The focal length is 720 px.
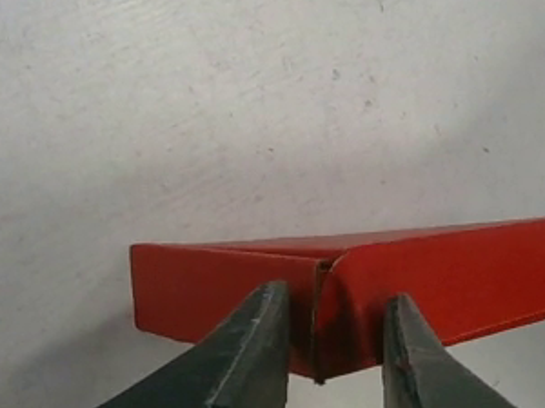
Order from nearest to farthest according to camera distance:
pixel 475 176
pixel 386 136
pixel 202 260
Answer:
pixel 202 260, pixel 386 136, pixel 475 176

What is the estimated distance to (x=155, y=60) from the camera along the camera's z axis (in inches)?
8.29

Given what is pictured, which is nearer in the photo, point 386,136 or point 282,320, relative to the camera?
point 282,320

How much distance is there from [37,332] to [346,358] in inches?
3.38

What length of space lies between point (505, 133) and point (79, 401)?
0.688ft

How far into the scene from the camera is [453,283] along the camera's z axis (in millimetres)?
160

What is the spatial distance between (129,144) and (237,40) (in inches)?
1.98

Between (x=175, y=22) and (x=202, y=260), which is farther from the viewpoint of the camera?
(x=175, y=22)

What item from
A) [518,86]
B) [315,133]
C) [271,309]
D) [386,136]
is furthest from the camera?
[518,86]

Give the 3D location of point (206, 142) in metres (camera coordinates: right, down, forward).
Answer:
(-0.019, -0.018, 0.219)

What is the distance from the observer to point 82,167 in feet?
0.64

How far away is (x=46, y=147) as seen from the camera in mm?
191

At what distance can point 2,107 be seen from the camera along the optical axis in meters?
0.18

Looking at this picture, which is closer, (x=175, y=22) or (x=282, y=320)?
(x=282, y=320)

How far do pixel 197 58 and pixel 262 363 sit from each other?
0.13m

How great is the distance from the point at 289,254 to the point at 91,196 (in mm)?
68

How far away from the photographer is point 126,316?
20.0 centimetres

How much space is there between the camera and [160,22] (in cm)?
21.2

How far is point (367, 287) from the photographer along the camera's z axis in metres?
0.14

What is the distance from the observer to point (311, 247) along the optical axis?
0.16m

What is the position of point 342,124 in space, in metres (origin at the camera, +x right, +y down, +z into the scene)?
(0.025, -0.028, 0.251)

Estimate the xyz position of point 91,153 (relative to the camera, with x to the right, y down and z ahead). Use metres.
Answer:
(-0.048, -0.013, 0.198)

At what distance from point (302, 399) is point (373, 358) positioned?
96 mm
